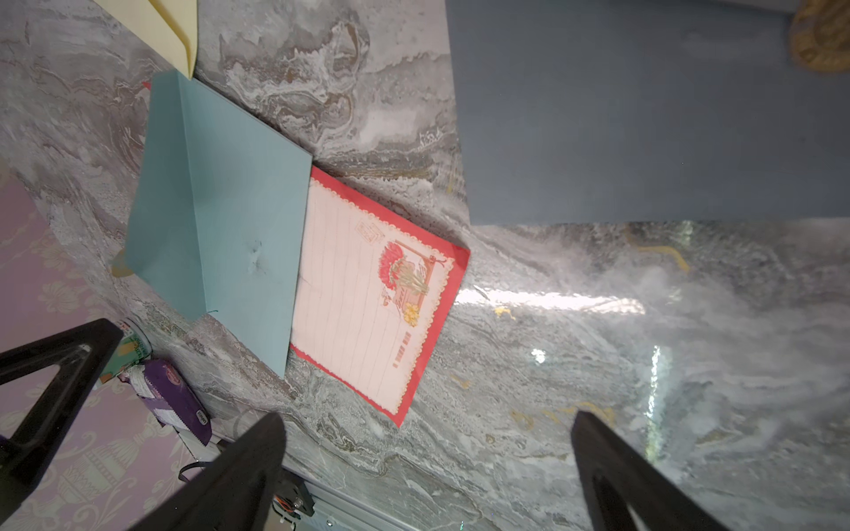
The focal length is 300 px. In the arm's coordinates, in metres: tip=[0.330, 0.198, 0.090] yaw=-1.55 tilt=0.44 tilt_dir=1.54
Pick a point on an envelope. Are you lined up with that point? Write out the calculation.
Envelope: pixel (219, 203)
Where the gripper would land: (490, 300)
Error right in the picture ≈ -0.216 m
Error up in the picture ≈ 0.023 m
Picture right, in the arm's axes = (cos(yaw), sin(yaw)) = (cos(-1.55), sin(-1.55)) = (0.021, -1.000)
Picture up, in the arm's axes = (-sin(yaw), cos(yaw)) = (1.000, 0.021)
Move = error right * picture right + error up * picture up = -0.216 * (0.021, -1.000) + 0.023 * (1.000, 0.021) = (0.018, 0.216) m
Goal = tip + move = (0.330, 0.198) + (0.018, 0.216) = (0.348, 0.414) m
Distance to move = sqrt(0.018^2 + 0.216^2) = 0.217 m
Lined up (within 0.02 m)? 0.217 >= 0.02, so no
